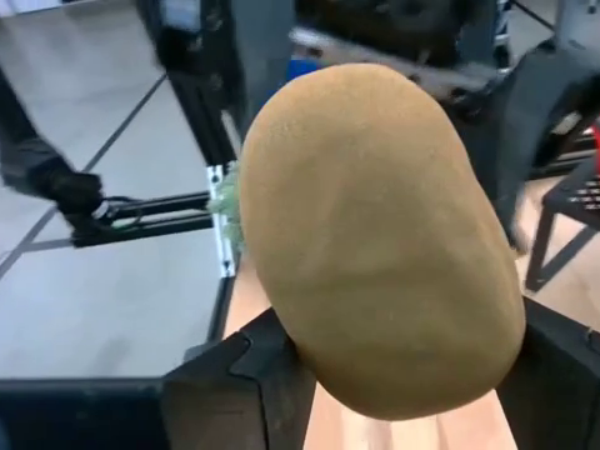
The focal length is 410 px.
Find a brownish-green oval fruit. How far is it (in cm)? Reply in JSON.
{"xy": [383, 258], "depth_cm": 6.7}
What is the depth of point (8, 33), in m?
4.72
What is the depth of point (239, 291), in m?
0.52
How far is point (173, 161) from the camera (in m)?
2.47
